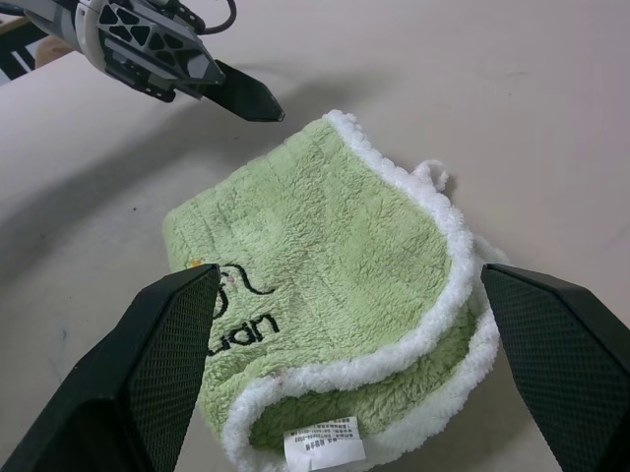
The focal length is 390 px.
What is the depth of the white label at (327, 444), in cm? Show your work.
Physical span ~ 2.5 cm
Endpoints: (284, 454), (359, 437)
Span in the image = sqrt((359 - 284)**2 + (454 - 437)**2) = 77 px
Distance from the camera = focal length * physical span / span in the image = 390 * 2.5 / 77 = 12.7 cm
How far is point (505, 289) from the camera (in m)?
0.09
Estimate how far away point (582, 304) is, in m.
0.07
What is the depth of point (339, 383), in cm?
12.8
